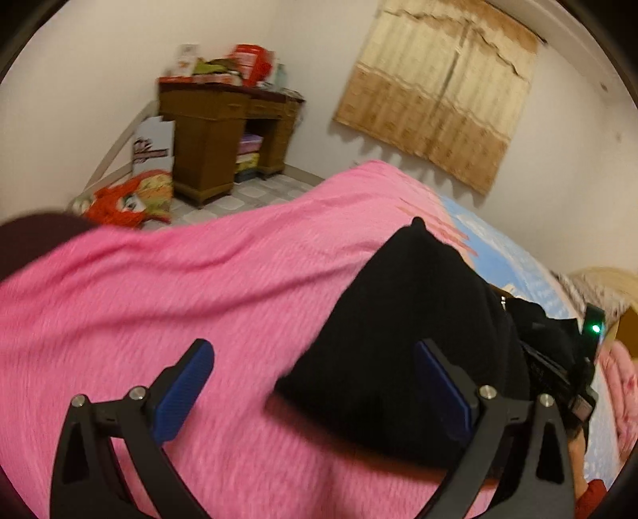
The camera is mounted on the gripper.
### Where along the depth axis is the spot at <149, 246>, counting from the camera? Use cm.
It's 22 cm away.

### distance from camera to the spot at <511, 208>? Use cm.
Roughly 162 cm from the viewpoint.

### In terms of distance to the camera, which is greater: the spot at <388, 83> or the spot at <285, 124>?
I'd go with the spot at <285, 124>.

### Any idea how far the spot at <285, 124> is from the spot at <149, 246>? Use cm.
I'd say 203 cm.

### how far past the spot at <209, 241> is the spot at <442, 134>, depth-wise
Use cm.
Looks like 129 cm.

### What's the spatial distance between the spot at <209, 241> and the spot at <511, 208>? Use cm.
Somewhere around 244 cm.

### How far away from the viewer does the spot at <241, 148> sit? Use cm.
Close to 156 cm.

